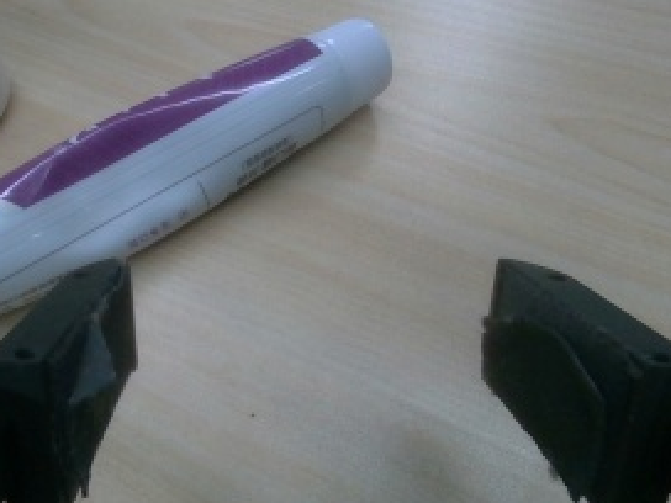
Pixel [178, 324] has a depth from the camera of 6 inches.
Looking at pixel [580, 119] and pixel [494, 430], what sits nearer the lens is pixel [494, 430].
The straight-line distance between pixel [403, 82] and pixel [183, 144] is 4 inches.
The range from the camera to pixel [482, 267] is 6 inches.
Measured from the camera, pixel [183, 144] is 6 inches away.
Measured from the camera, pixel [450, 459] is 5 inches away.
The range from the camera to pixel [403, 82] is 8 inches.
